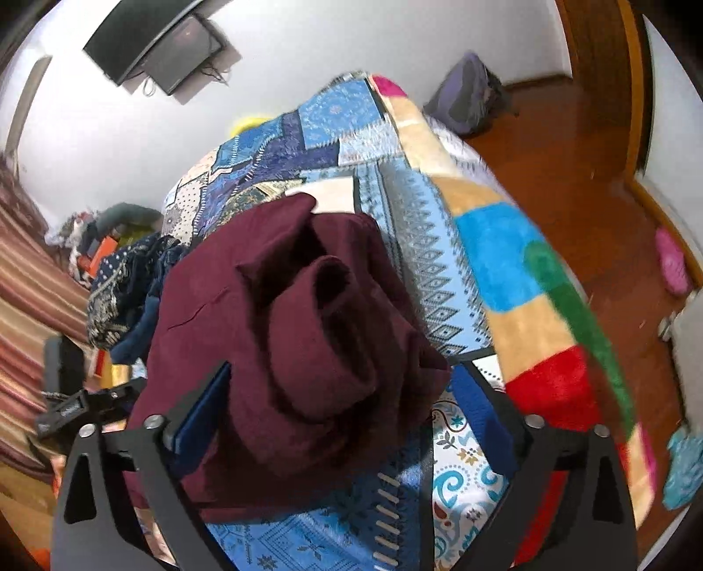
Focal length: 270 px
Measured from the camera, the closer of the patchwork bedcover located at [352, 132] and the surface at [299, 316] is the surface at [299, 316].
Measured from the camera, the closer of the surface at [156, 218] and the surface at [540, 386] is the surface at [540, 386].
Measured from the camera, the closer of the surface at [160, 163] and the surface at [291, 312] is the surface at [291, 312].
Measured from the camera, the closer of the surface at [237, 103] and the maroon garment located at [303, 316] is the maroon garment located at [303, 316].
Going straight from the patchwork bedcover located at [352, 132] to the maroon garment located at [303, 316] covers 55.1 cm.
